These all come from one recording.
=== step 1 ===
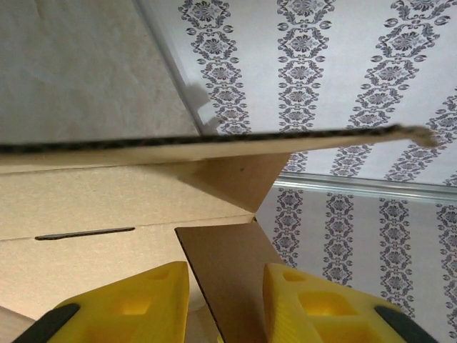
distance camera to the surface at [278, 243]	75.9 cm
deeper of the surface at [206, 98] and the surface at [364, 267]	the surface at [364, 267]
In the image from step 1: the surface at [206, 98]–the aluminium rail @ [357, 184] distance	48.4 cm
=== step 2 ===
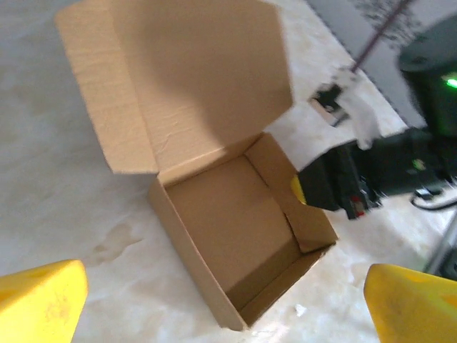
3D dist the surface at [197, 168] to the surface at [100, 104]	12.2 cm
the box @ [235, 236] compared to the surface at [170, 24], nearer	the surface at [170, 24]
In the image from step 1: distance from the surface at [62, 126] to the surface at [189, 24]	24.5 cm
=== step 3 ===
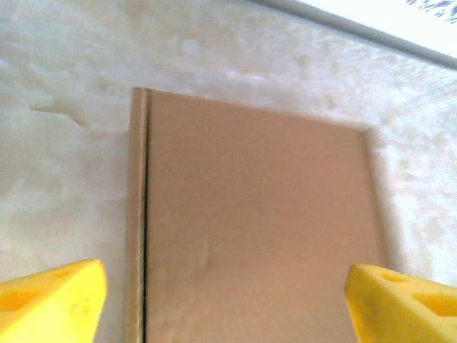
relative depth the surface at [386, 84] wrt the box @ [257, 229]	18.4 cm
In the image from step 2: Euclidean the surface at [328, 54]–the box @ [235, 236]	44.6 cm
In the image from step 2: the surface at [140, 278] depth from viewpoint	26.6 cm
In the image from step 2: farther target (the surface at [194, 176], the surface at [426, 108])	the surface at [194, 176]
